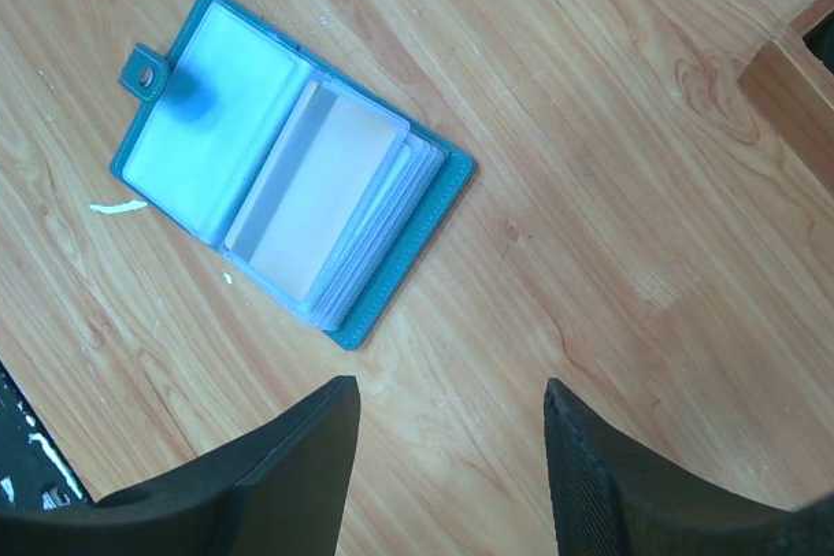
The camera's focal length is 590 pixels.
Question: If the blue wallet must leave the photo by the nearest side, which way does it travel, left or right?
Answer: left

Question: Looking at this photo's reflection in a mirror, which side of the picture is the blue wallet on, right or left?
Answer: right

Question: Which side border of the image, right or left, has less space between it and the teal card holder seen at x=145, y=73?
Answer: left

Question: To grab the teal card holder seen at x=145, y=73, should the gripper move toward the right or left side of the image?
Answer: left

